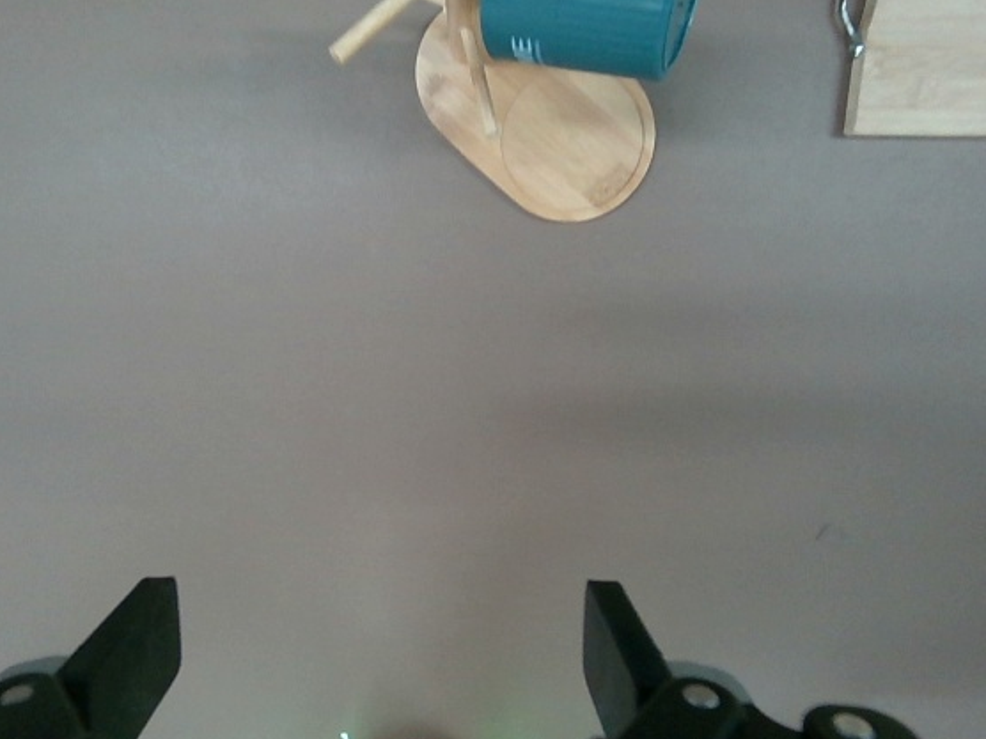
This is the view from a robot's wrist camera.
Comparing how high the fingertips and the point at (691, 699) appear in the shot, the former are higher.
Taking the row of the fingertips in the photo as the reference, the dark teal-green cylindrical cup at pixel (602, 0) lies above it.
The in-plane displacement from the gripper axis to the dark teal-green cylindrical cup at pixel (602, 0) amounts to 9.6 centimeters right and 22.2 centimeters up.
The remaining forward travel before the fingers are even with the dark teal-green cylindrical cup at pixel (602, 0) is 18.7 centimeters.
